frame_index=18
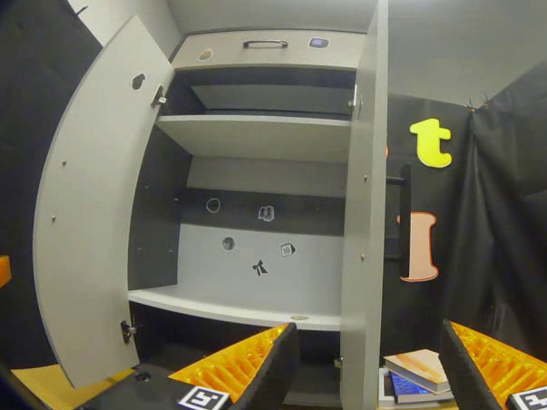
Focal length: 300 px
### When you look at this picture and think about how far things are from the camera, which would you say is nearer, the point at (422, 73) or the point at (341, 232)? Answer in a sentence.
That's the point at (341, 232).

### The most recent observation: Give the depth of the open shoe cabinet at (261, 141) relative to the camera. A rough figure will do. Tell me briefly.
744 mm.

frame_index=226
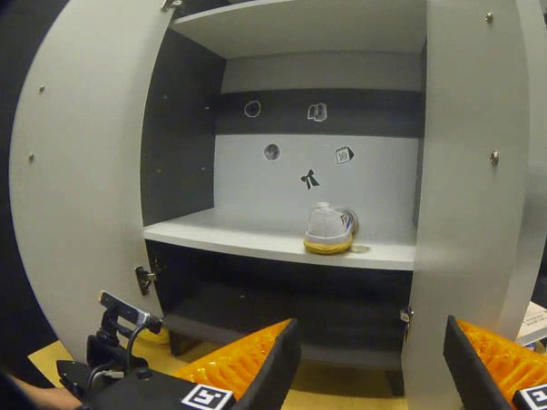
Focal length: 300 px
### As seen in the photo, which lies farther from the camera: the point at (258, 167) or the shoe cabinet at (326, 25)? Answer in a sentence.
The point at (258, 167) is the farther one.

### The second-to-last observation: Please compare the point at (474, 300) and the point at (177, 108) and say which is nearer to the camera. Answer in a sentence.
That would be the point at (177, 108).

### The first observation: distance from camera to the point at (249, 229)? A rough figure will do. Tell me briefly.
829 mm or so.

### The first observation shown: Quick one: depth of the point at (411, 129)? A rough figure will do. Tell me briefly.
Looks like 1152 mm.

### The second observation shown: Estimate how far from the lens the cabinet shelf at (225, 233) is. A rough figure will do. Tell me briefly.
503 mm from the camera.

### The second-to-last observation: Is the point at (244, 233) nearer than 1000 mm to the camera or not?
Yes.

